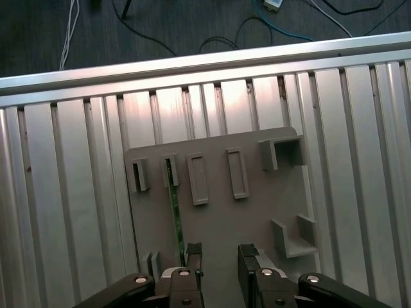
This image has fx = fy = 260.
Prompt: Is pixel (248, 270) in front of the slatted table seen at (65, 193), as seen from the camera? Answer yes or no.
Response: Yes.

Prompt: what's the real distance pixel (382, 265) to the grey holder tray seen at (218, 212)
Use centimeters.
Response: Around 21.6 cm.

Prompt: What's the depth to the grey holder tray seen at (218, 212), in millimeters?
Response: Around 300 mm.

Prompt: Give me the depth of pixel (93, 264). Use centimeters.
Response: Around 29.9 cm.

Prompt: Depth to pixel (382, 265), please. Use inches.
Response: Around 12.3 in.

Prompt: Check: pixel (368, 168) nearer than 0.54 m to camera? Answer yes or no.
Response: Yes.

